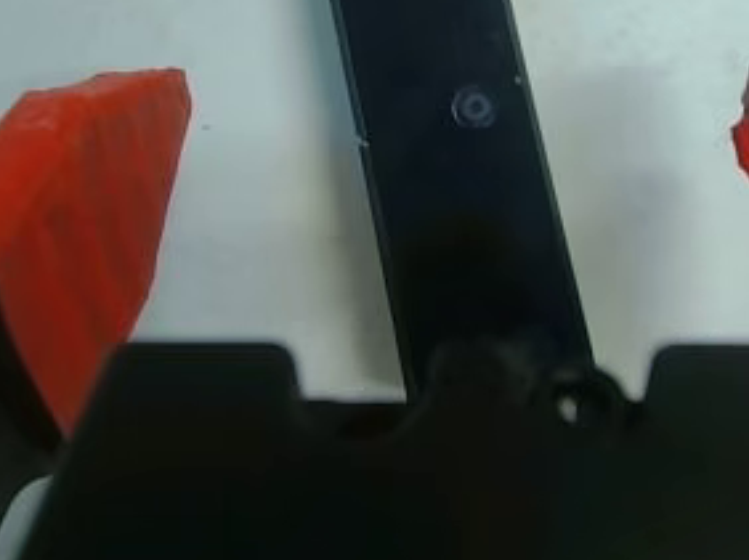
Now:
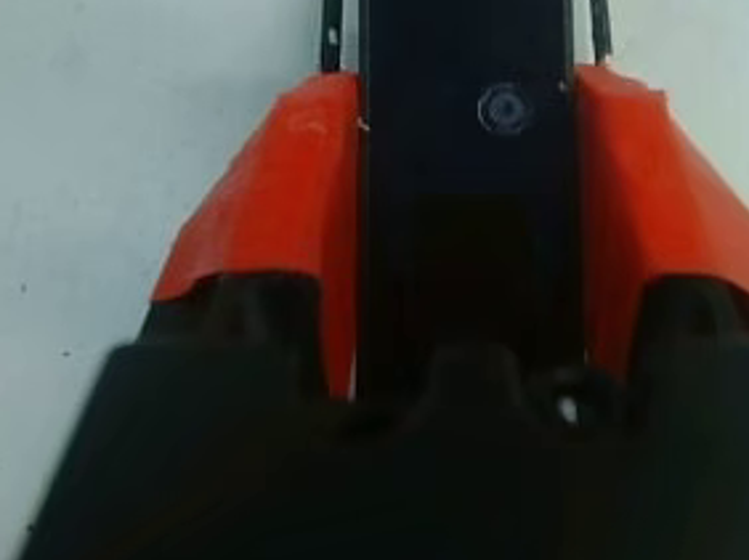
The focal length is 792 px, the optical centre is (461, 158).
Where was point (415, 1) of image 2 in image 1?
moved
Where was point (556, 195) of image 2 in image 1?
moved
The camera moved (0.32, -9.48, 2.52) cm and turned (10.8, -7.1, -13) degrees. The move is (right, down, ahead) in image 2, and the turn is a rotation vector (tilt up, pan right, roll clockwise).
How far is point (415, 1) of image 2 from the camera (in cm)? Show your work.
Same point in image 1: it moved, so can't triangulate
Depth ~ 11.2 cm
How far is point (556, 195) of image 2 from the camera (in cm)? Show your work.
Same point in image 1: it moved, so can't triangulate
Depth ~ 10.8 cm
